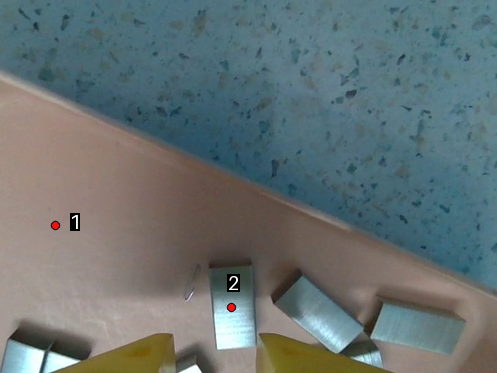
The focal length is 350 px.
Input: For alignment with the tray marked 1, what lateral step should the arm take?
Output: Left by 48 millimetres.
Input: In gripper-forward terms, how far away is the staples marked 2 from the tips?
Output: 15 millimetres.
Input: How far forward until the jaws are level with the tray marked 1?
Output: 25 millimetres.
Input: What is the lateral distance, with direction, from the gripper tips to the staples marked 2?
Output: Right by 5 millimetres.
